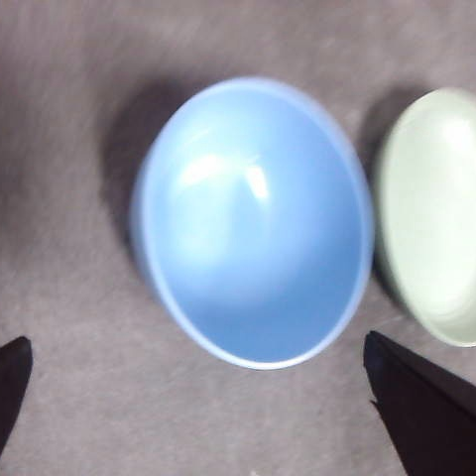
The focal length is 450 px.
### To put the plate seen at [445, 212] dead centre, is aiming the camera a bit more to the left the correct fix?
No

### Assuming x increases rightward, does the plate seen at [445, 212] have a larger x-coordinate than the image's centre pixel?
Yes

